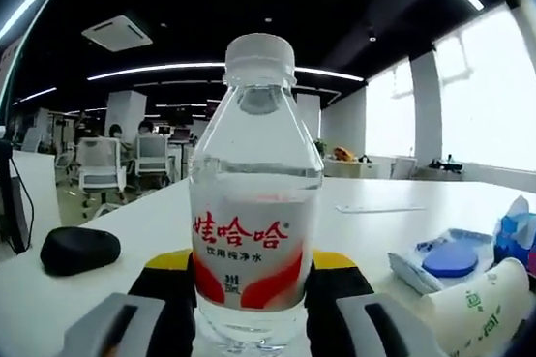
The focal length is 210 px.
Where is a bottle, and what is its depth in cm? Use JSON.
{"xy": [254, 164], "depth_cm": 7.5}
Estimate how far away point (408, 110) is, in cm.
290.8
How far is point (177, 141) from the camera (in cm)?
376.5
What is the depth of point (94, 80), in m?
4.033
